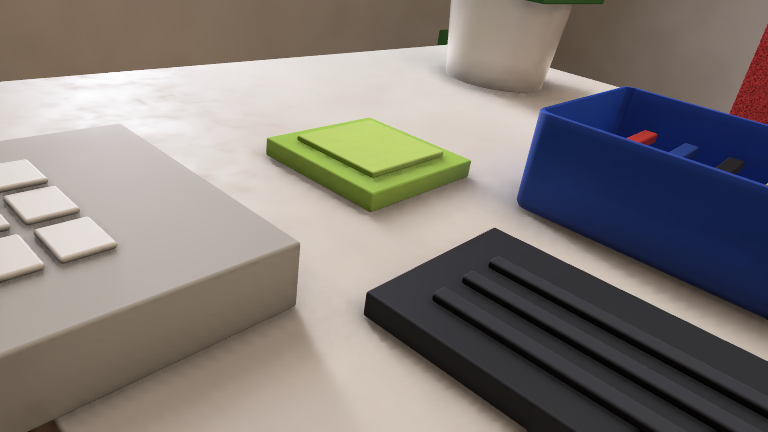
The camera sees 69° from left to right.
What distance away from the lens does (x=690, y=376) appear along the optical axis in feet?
0.980

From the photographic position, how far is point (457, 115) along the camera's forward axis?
0.738 metres

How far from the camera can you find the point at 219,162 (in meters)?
0.508

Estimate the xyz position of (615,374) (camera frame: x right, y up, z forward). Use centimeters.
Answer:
(12.1, -8.3, 29.4)

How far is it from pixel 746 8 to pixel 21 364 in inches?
129.03

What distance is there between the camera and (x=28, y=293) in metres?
0.249

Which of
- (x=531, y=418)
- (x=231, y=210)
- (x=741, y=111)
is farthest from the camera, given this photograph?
(x=741, y=111)

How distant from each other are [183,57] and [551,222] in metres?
2.067

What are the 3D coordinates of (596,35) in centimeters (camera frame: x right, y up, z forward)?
(120.5, 102.4, 319.9)

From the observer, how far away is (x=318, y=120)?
2.121 feet

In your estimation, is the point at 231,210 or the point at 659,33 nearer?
the point at 231,210

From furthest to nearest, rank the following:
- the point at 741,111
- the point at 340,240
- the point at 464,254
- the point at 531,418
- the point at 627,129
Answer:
the point at 741,111
the point at 627,129
the point at 340,240
the point at 464,254
the point at 531,418

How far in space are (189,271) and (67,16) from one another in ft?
6.466

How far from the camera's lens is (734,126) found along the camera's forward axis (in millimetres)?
543

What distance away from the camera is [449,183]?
0.534 meters

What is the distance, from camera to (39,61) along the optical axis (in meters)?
1.856

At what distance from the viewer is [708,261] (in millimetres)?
406

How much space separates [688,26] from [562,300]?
309.5 centimetres

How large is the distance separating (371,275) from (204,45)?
84.42 inches

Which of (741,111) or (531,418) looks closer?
(531,418)

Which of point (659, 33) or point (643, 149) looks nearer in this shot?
point (643, 149)

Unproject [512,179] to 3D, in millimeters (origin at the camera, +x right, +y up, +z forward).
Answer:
(129, 37, 564)

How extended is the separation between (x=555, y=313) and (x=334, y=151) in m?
0.250
